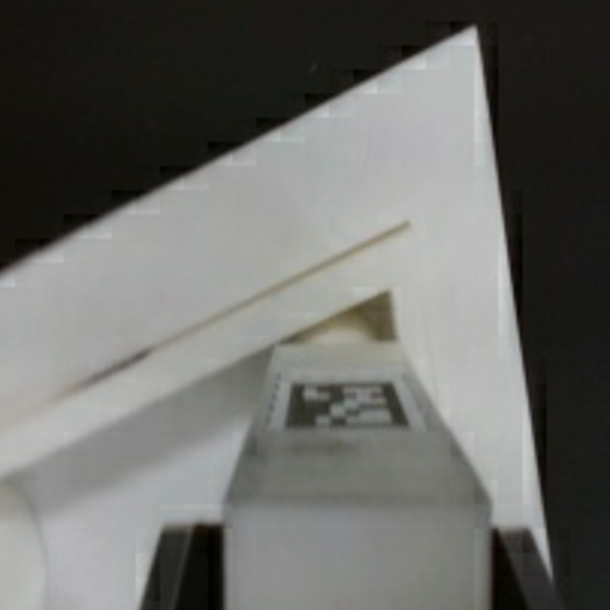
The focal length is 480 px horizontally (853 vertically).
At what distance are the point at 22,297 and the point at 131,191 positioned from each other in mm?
35

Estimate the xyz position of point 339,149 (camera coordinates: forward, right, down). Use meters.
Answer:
(0.115, 0.008, -0.021)

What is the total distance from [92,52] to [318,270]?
8.2 cm

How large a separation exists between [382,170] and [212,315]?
0.047 m

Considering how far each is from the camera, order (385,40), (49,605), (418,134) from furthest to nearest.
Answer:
(49,605), (385,40), (418,134)

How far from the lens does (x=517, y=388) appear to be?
11.6cm

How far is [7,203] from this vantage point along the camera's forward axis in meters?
0.151

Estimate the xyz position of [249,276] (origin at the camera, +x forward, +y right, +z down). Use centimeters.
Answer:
(12.0, -1.4, -0.4)

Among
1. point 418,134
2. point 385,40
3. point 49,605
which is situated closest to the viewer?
point 418,134

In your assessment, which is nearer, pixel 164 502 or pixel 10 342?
pixel 10 342

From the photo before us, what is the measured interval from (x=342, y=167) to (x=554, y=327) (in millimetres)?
72

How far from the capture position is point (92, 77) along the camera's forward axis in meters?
0.145

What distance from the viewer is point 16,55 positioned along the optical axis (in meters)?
0.147

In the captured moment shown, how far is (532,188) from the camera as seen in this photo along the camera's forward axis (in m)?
0.137

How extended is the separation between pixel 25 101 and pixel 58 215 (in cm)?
2.2

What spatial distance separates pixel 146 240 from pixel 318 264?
0.144ft

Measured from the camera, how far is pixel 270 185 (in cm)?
11.7

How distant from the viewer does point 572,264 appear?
138 millimetres

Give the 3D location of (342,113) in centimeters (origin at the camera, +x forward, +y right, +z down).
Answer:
(11.4, 0.9, -2.6)

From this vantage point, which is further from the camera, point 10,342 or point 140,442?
point 140,442

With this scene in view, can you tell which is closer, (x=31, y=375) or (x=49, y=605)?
(x=31, y=375)

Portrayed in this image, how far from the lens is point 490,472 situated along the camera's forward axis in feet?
0.389

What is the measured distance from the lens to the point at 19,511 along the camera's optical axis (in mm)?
152
